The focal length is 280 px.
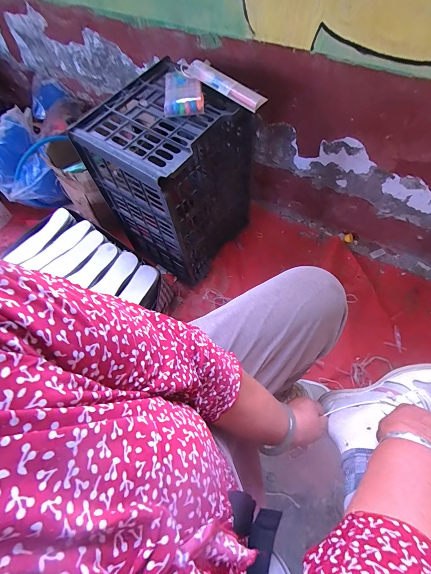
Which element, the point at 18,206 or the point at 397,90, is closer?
the point at 397,90

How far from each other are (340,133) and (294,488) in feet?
2.961

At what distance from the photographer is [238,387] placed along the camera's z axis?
33.8 cm

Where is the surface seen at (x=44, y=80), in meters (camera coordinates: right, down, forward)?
(-0.777, -0.939, 1.263)

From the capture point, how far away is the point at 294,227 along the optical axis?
102.3cm

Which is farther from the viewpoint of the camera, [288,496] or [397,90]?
[288,496]

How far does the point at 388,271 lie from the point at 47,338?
1028 mm

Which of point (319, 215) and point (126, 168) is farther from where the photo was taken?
point (319, 215)

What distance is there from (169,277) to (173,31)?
0.669 m

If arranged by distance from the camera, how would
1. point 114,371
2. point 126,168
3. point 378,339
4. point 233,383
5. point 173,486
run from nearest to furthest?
point 173,486
point 114,371
point 233,383
point 126,168
point 378,339

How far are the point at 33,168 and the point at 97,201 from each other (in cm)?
31.6

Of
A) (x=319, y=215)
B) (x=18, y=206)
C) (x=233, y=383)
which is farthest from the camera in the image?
(x=18, y=206)

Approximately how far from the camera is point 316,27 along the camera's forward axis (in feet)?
1.859

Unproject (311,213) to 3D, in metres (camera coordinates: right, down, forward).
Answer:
(0.346, -0.264, 1.002)

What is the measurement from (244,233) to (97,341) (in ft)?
2.875

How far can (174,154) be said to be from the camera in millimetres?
571

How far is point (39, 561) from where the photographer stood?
11.5cm

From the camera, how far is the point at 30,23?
1.114m

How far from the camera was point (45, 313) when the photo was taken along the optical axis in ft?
0.530

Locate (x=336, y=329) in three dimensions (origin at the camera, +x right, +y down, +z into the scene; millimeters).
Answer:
(193, 69, 447)

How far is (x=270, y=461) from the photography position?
2.377 feet

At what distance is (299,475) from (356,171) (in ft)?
2.710

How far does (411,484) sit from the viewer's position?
259 mm
